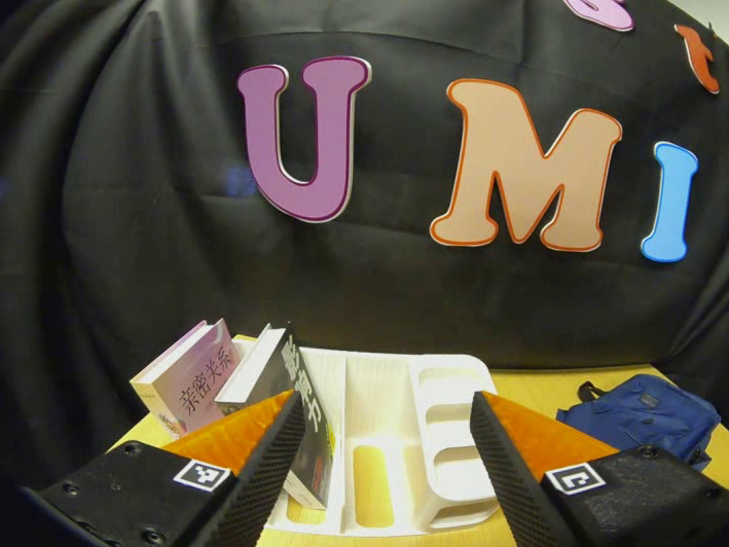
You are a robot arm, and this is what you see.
Checking: how far is pixel column 388, row 385 from my camera right now? In mm, please. Digits only. 415
Checking: how far is pixel column 142, row 173 from my camera right now? In mm, please. Digits only. 484
Measure the straight-line distance from pixel column 474, row 320 to pixel column 142, row 173. In mm, please. Digits only. 701
Camera distance of pixel column 474, row 320? In mm, please. Digits only. 589
Straight-line distance, pixel column 648, row 171 to pixel column 196, row 98? In mm, please. Digits only. 825
